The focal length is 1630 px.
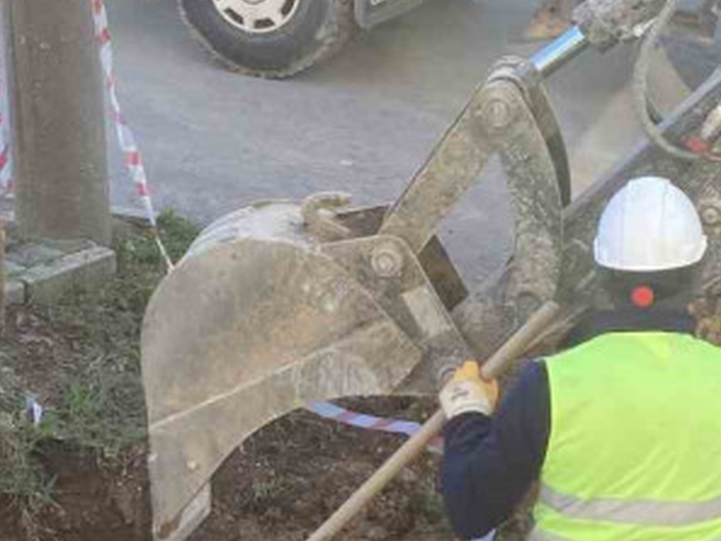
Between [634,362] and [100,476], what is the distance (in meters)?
2.46

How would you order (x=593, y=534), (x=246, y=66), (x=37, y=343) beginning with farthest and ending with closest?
(x=246, y=66) → (x=37, y=343) → (x=593, y=534)

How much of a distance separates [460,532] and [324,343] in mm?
759

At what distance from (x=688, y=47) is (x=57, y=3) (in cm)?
407

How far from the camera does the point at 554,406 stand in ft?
10.3

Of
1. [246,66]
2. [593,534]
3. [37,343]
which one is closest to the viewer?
[593,534]

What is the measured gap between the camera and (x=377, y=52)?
10.8m

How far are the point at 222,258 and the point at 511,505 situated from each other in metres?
1.08

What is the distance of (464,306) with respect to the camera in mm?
4040

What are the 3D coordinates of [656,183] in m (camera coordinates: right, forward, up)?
(0.60, 3.33, 0.18)

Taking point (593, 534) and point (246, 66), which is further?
point (246, 66)

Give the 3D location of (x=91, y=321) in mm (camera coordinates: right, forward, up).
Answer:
(-1020, 6109, -193)

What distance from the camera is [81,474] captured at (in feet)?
17.0

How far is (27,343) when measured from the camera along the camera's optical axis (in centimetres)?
585

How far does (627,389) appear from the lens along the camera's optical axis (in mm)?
3125

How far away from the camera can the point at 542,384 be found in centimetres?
318

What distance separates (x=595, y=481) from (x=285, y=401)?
1.09m

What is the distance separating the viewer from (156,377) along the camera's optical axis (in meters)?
4.20

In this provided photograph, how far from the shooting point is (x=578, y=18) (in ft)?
13.2

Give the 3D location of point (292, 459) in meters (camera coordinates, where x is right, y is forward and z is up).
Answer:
(-0.22, 5.26, -0.62)

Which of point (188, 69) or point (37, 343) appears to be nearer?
point (37, 343)

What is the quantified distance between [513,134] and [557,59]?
25cm
